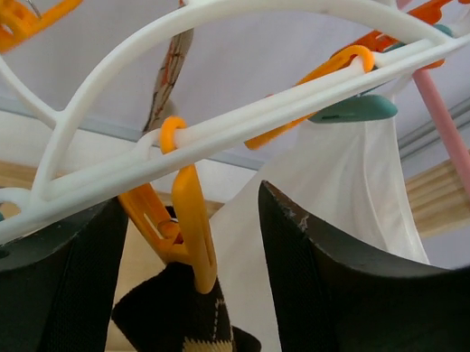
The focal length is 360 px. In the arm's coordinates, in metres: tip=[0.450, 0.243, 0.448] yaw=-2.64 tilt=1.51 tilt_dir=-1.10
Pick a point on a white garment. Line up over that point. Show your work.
White garment: at (341, 171)
Going straight down, the gripper lands at: (192, 186)
Gap right in the picture ≈ 0.192 m
Gap up in the picture ≈ 0.102 m
Picture right, in the arm's axes = (cos(yaw), sin(yaw)) = (cos(-2.64), sin(-2.64)) = (-0.877, -0.481)
Picture up, in the arm's axes = (-sin(yaw), cos(yaw)) = (0.481, -0.877)
Move = gap right × picture right + gap up × picture up = 0.192 × (-0.877, -0.481) + 0.102 × (0.481, -0.877) = (-0.119, -0.182) m
Target = tip + move = (0.450, 0.243) + (-0.119, -0.182) = (0.331, 0.061) m
Distance to move = √((-0.119)² + (-0.182)²) = 0.217 m
Already lined up (within 0.02 m)? 0.217 ≥ 0.02, so no
